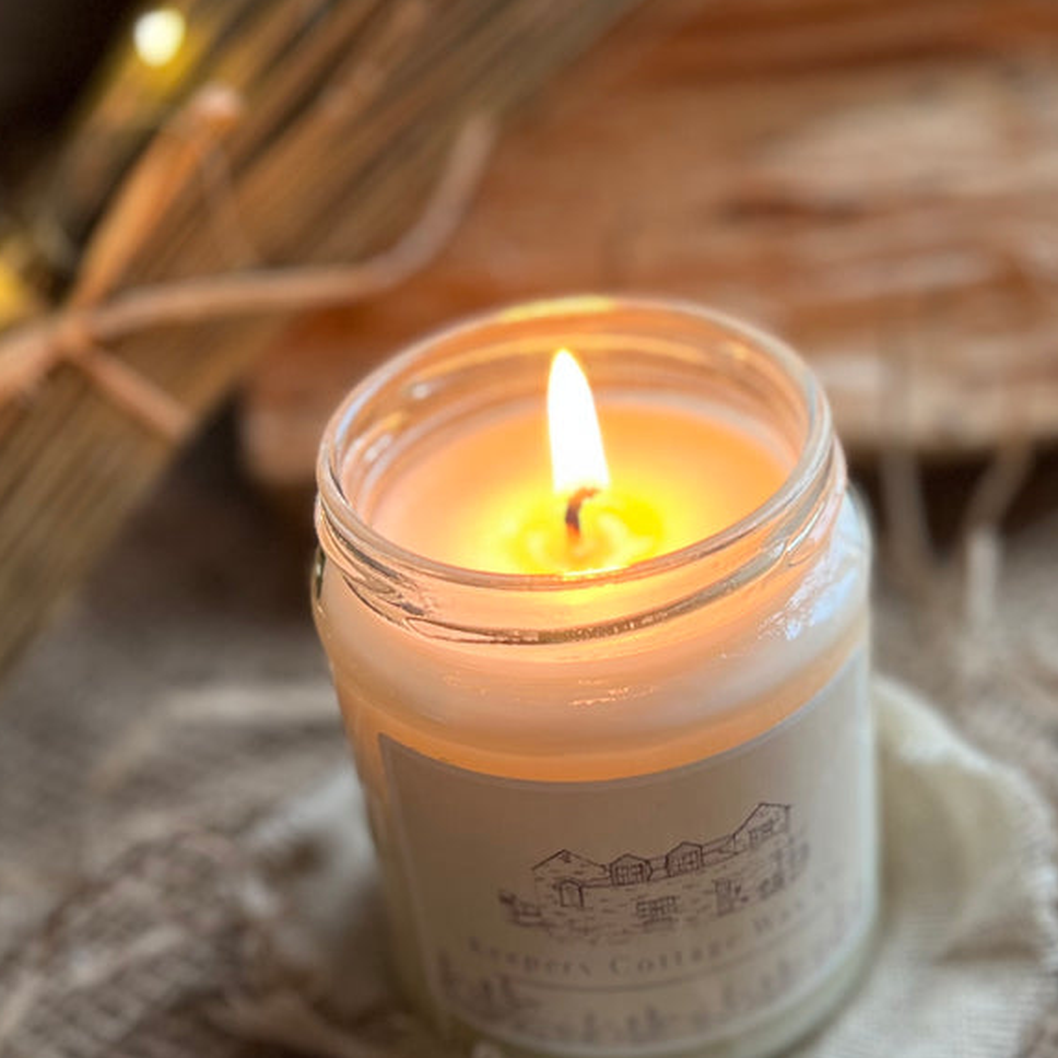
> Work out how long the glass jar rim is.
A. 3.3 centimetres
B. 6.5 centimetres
B
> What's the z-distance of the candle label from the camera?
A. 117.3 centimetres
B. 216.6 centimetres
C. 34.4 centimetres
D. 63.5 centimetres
C
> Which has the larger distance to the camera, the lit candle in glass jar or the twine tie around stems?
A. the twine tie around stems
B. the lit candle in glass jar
A
